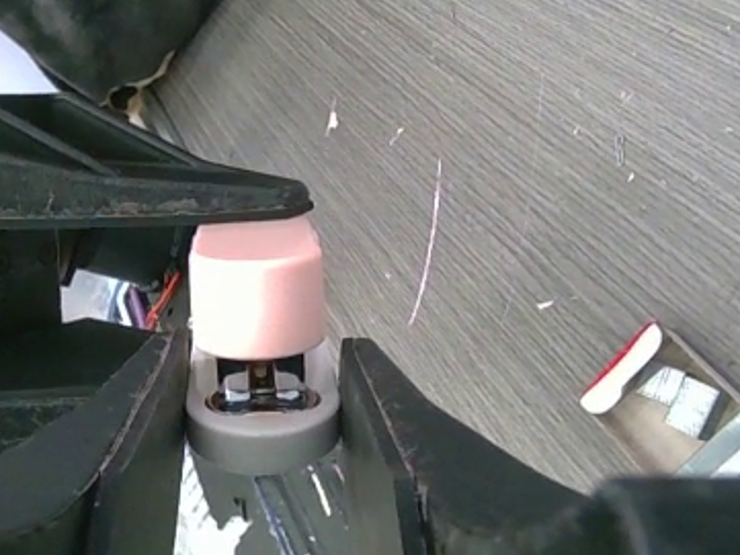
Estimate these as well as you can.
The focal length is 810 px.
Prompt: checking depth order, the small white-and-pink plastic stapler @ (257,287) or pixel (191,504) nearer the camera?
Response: small white-and-pink plastic stapler @ (257,287)

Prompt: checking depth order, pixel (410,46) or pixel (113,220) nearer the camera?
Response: pixel (113,220)

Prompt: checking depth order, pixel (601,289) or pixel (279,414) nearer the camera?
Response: pixel (279,414)

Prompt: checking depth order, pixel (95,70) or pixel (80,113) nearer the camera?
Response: pixel (80,113)

